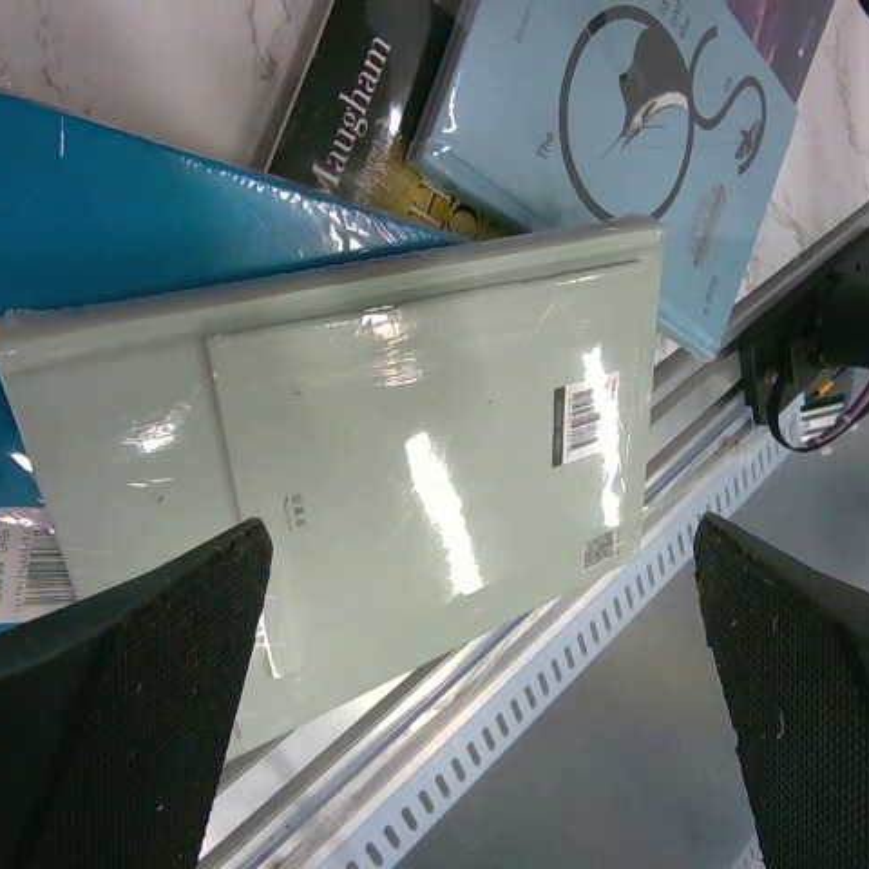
(1) To set a block down between the bright blue book near [113, 216] and the pale green book near [384, 455] in the image, which side of the pale green book near [384, 455] should it go on, right or left? Answer in JSON.
Solution: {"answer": "left"}
(2) Using column numbers that increase to the right, is the column of the light blue book near [638, 127] the bigger number compared with the pale green book near [384, 455]? Answer in JSON.
Solution: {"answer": "yes"}
(3) If sunlight bounced off a mirror at the light blue book near [638, 127] and landed on the black book near [357, 109], which way in the frame would the reflected light travel, left or right? Answer in JSON.
Solution: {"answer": "left"}
(4) Would a left-to-right scan of this photo reach the bright blue book near [113, 216] before the black book near [357, 109]? Answer in JSON.
Solution: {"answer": "yes"}
(5) If you rotated this photo by 180 degrees, would the pale green book near [384, 455] be the higher of the two, compared with the black book near [357, 109]? Answer in JSON.
Solution: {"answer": "yes"}
